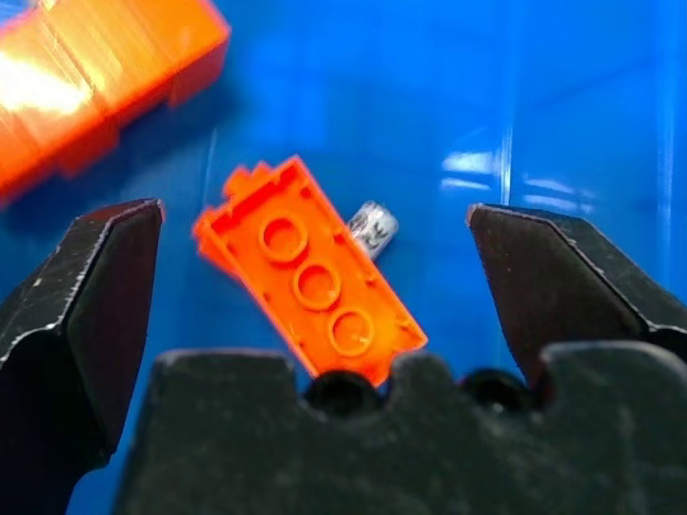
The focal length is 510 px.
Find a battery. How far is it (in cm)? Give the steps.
Position in the image: (374, 227)
Opposite edges: (356, 211), (388, 243)
Span in pixels = sqrt((388 - 356)^2 + (243 - 211)^2) = 45 px
True span ≈ 1.3 cm
Depth = focal length * true span / span in pixels = 510 * 1.3 / 45 = 14.7 cm
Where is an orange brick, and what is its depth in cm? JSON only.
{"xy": [311, 287], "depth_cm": 12.5}
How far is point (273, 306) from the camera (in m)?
0.124
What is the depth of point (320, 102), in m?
0.156
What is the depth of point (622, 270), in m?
0.067
